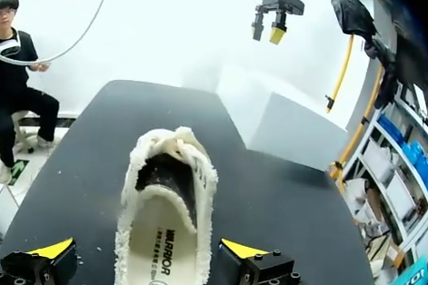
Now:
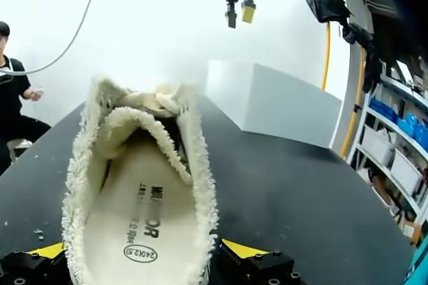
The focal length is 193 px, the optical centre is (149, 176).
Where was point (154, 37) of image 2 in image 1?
[169, 18]
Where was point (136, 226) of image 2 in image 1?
[156, 266]
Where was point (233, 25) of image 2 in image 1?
[257, 38]
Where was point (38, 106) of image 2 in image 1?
[45, 77]
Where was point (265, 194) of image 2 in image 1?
[253, 229]
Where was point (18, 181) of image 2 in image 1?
[47, 201]
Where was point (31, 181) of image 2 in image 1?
[60, 203]
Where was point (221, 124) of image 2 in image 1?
[229, 137]
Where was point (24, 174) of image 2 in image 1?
[52, 194]
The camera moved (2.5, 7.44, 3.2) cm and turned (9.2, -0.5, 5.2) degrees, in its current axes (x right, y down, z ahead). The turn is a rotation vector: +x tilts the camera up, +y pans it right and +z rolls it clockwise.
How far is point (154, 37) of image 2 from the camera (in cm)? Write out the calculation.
In image 1: (169, 18)
Lens distortion: too large to triangulate
Depth by eye: about 116.6 cm
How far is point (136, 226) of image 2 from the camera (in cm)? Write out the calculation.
In image 1: (156, 266)
Lens distortion: too large to triangulate
Depth by eye: about 10.6 cm
